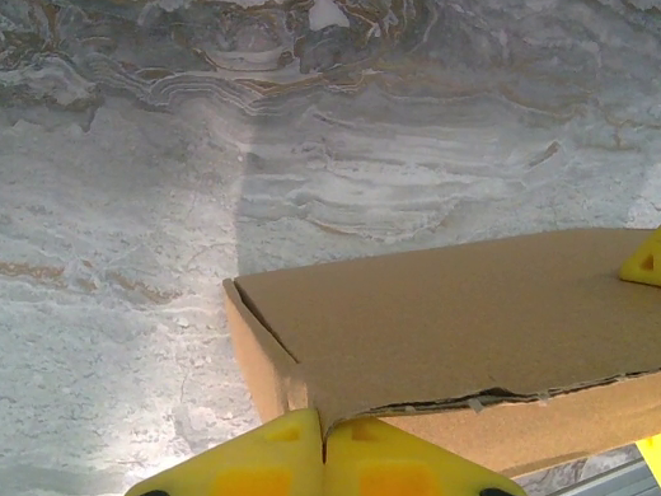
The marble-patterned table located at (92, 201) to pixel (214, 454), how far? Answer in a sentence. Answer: The distance of the marble-patterned table located at (92, 201) from pixel (214, 454) is about 19.2 cm.
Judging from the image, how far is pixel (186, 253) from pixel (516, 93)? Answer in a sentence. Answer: The direct distance between pixel (186, 253) and pixel (516, 93) works out to 20.6 cm.
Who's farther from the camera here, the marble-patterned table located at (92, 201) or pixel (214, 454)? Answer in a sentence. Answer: Comparing how far the marble-patterned table located at (92, 201) and pixel (214, 454) are from the camera, the farther is the marble-patterned table located at (92, 201).
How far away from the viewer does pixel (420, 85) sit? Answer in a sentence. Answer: The z-distance from the camera to pixel (420, 85) is 27.5 cm.
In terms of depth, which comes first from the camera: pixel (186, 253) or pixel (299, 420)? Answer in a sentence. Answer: Weighing pixel (186, 253) against pixel (299, 420) for camera distance, the nearer is pixel (299, 420).
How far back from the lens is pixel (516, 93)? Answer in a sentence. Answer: In this image, the depth of pixel (516, 93) is roughly 29.1 cm.
